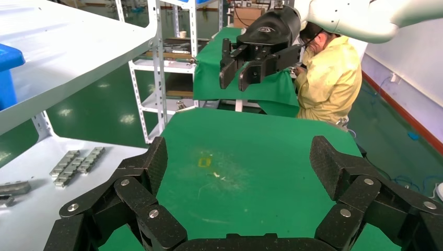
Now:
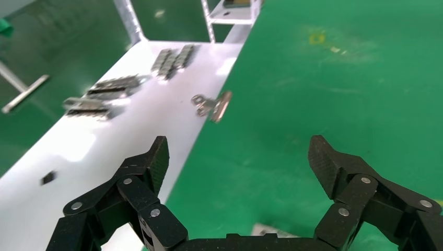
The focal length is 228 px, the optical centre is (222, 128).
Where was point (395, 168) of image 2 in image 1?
out of view
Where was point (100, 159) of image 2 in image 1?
out of view
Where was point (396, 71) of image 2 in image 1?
[257, 200]
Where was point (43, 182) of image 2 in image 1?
out of view
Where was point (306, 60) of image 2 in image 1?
[191, 185]
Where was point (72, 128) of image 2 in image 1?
out of view
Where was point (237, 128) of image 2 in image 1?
out of view
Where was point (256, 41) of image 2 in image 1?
hidden
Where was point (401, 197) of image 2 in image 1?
on the gripper
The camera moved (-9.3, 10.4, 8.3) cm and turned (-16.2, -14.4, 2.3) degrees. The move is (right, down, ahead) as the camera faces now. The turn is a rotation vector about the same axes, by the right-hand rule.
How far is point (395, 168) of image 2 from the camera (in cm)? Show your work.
In image 1: out of view, so can't triangulate
Depth by eye ≈ 27.8 cm
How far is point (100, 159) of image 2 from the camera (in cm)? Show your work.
In image 1: out of view, so can't triangulate
Depth by eye ≈ 44.8 cm
